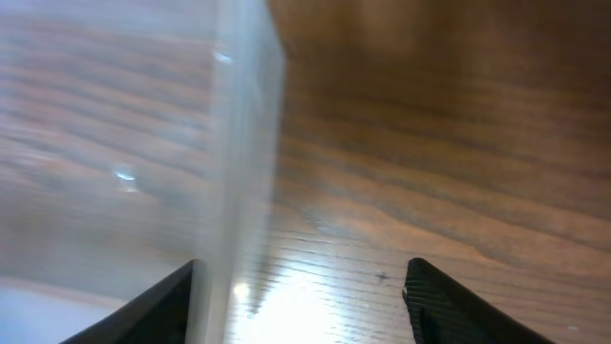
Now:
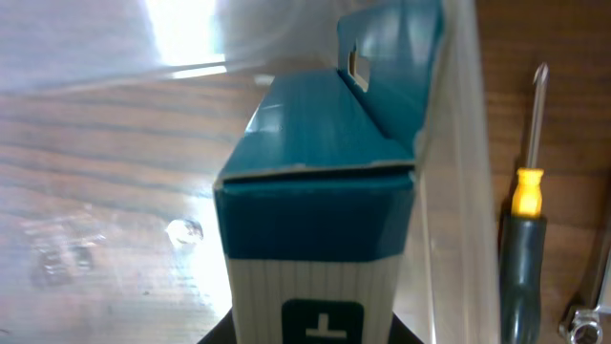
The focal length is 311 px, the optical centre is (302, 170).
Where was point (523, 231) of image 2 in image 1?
out of view
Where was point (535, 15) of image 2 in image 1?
out of view
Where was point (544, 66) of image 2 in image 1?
out of view
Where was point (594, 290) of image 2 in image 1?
out of view
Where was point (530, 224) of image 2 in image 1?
out of view
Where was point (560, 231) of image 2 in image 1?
out of view
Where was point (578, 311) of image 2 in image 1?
out of view
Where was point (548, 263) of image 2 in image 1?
out of view
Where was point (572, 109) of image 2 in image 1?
out of view
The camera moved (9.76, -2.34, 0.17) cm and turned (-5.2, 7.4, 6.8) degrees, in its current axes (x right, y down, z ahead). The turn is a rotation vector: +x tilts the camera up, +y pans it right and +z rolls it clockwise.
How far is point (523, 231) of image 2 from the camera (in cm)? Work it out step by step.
Same point in image 1: out of view, so can't triangulate
Estimated depth ≈ 15.2 cm
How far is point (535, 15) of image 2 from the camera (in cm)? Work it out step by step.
Same point in image 1: out of view, so can't triangulate
Estimated depth ≈ 14.9 cm
